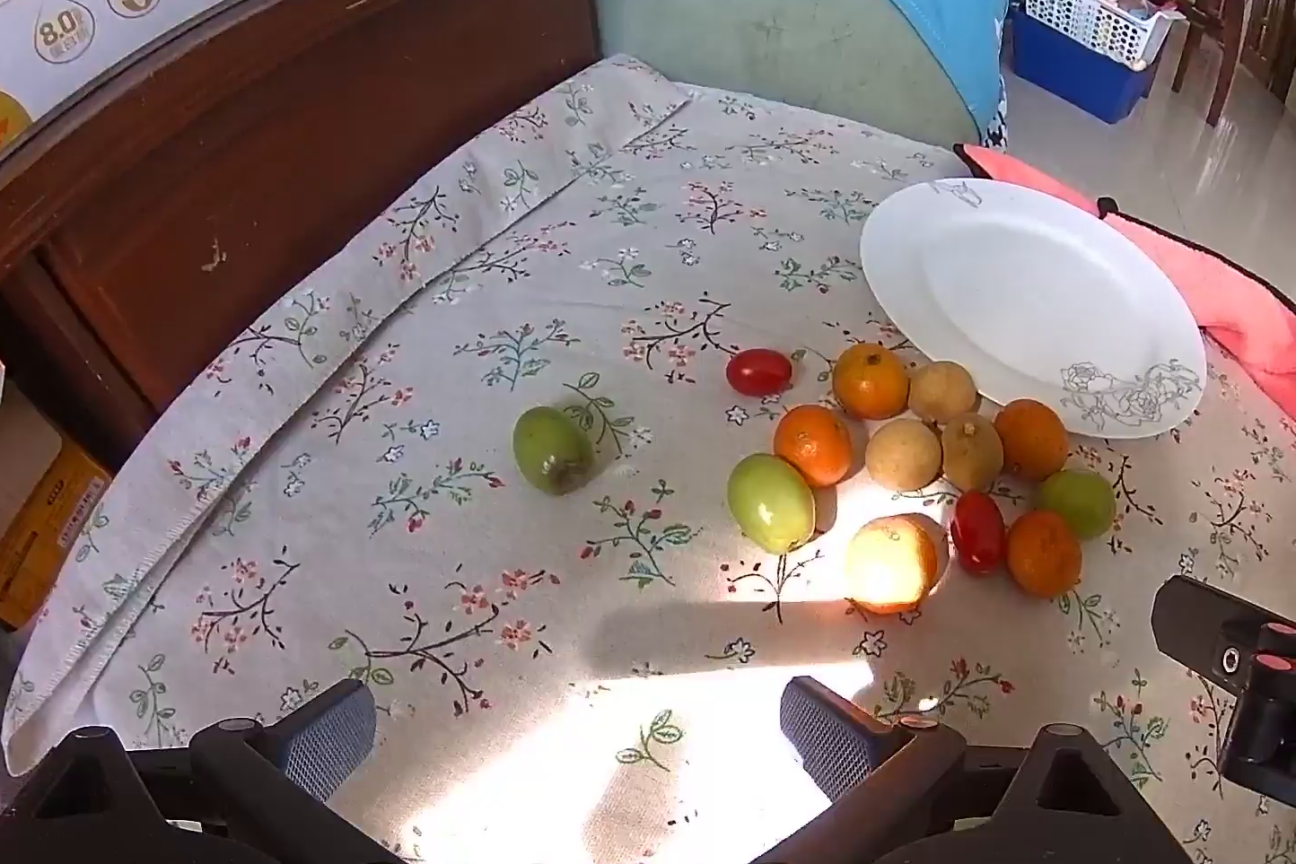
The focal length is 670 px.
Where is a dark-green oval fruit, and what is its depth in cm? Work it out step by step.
Location: (550, 445)
Edge pixels: (518, 419), (582, 482)
Size in pixels = sqrt((582 - 518)^2 + (482 - 419)^2) = 90 px
Actual size: about 3.4 cm
Depth = focal length * actual size / size in pixels = 670 * 3.4 / 90 = 25.3 cm
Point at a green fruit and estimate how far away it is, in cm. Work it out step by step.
Location: (774, 506)
Edge pixels: (744, 458), (799, 545)
Size in pixels = sqrt((799 - 744)^2 + (545 - 458)^2) = 103 px
Actual size: about 3.6 cm
Depth = focal length * actual size / size in pixels = 670 * 3.6 / 103 = 23.4 cm
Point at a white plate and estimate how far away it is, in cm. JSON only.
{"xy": [999, 279], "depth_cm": 29.0}
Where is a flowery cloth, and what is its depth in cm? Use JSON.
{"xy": [575, 667], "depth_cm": 21.9}
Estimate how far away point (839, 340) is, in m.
0.280
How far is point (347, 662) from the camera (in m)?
0.227
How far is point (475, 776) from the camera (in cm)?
20.3
